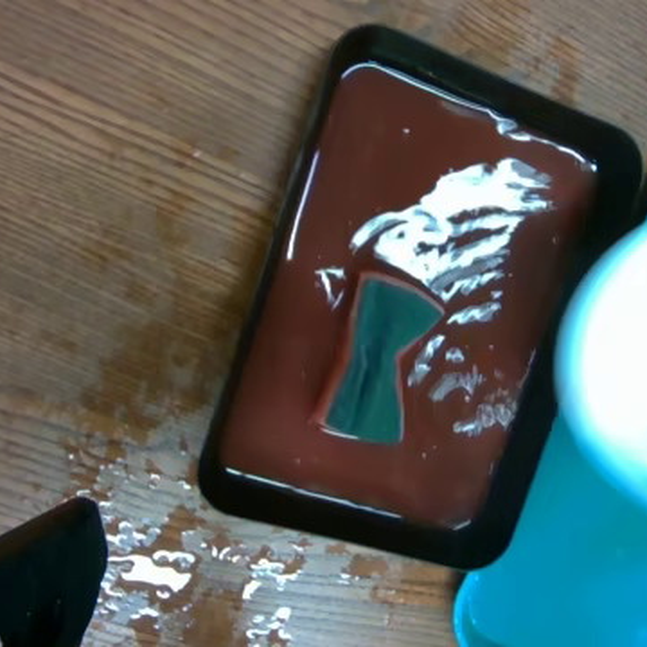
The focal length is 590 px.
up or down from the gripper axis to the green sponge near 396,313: down
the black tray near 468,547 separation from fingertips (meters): 0.305
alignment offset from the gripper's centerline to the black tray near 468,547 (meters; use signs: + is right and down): [0.050, 0.222]
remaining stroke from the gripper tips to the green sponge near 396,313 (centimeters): 24.8
